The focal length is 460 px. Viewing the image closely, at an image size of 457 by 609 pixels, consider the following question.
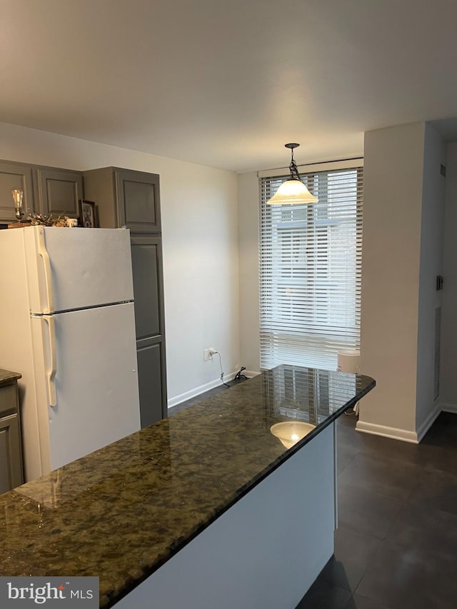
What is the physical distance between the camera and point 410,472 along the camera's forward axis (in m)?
3.18

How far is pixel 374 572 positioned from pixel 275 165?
3.95 m

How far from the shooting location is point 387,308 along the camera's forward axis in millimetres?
3650

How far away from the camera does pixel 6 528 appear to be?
1.01 m

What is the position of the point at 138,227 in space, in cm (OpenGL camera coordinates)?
(-66, 57, -340)

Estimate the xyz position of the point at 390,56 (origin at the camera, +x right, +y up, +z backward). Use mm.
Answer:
(761, 1161, -2152)

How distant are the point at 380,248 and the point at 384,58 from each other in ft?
5.59

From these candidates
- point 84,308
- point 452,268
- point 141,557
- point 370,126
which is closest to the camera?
point 141,557

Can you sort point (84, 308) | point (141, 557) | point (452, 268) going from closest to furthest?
point (141, 557) < point (84, 308) < point (452, 268)

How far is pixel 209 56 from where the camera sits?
6.84 feet

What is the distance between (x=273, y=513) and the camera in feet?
5.51

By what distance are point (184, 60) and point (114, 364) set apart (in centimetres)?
184

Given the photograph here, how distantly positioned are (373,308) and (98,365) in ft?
7.15

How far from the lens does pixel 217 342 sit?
5223 millimetres

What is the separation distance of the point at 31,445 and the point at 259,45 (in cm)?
245

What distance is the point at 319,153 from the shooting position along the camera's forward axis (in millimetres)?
4453

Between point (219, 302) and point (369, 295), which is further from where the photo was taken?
point (219, 302)

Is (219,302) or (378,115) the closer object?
(378,115)

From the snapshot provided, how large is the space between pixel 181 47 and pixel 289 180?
1621mm

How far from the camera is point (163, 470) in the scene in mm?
1270

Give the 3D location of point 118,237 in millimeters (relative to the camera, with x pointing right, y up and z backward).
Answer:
(-721, 442, -3023)

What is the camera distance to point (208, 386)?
16.7 ft

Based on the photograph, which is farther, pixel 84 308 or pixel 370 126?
pixel 370 126
